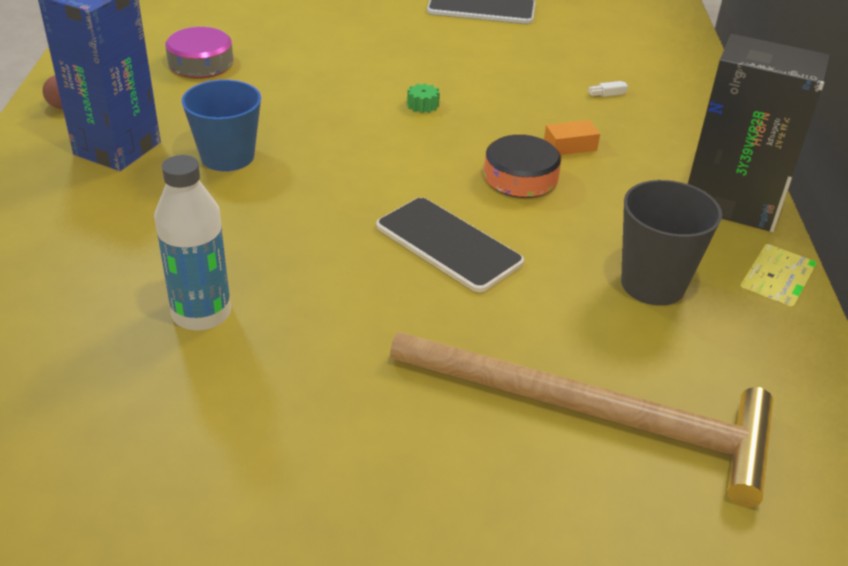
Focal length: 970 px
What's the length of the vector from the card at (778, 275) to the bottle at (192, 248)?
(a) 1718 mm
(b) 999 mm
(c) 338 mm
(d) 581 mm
d
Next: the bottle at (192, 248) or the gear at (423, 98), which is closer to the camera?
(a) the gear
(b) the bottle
b
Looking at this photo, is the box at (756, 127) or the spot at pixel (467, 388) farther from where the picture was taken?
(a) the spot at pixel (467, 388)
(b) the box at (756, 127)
b
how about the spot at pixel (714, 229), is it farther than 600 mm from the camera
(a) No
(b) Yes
b
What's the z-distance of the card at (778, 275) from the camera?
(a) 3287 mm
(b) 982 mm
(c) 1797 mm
b
